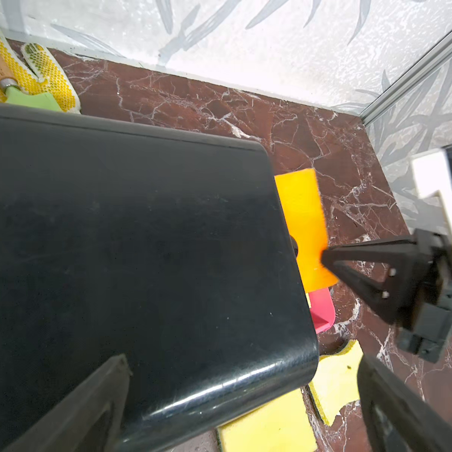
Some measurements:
Looking at this shot, are the fingertips on the left side of the orange sponge?

yes

Looking at this image, if the gripper moves 10 cm forward, will the fingertips travel beyond the orange sponge?

no

